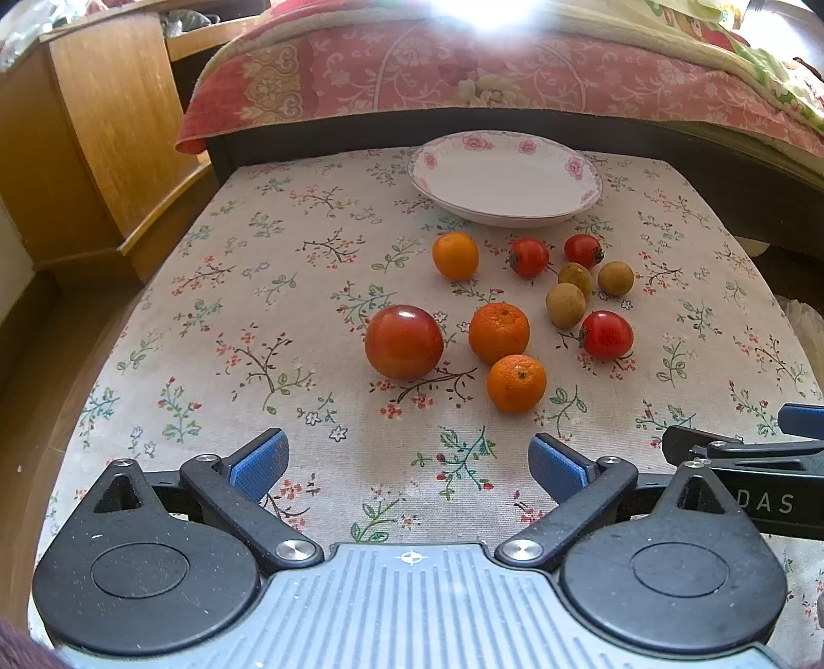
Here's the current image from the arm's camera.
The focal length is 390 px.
(1) Assess: is the large red tomato at pixel column 405, row 340 too wide for a finger spread of 0.1 m? Return a boolean.
Solution: false
(2) In the wrist camera's frame, what's the left/right, up/down and forward/back translation from the large red tomato at pixel column 405, row 340 to the pink cover at pixel column 422, row 64? A rough figure will do.
Solution: 0.02 m to the right, then 0.32 m up, then 0.15 m forward
(3) to bring the orange fruit at pixel column 499, row 328 to the pink cover at pixel column 422, row 64, closer to camera or farther from camera?
Solution: farther
